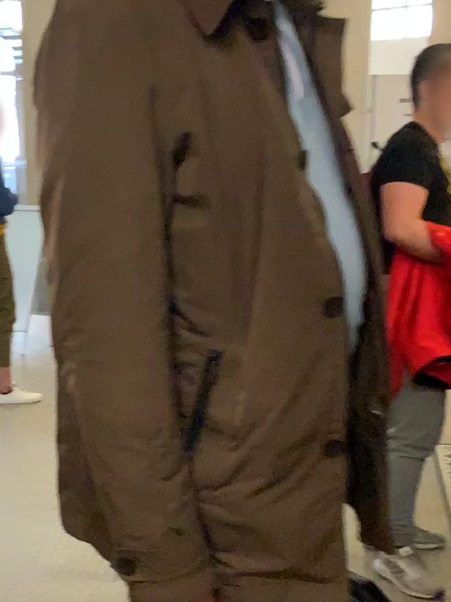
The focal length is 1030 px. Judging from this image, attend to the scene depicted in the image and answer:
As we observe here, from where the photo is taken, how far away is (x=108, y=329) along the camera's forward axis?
115 cm

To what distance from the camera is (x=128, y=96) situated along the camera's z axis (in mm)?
1142

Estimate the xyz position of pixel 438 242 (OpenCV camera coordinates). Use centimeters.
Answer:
(66, -18, 328)

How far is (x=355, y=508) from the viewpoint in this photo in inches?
54.8

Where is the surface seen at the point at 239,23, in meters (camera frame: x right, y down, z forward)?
(0.02, -0.32, 1.25)

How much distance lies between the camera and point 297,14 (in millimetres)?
1339

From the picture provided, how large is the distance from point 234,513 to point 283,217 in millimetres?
356

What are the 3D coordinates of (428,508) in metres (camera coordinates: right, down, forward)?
(0.78, 0.79, 3.96)

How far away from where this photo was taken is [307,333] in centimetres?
121

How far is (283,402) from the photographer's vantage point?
3.97 feet

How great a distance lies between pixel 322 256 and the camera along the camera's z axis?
1228mm

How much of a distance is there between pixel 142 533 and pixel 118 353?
0.68ft

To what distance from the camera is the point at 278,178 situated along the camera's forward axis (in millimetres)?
1223

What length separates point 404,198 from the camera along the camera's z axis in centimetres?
328
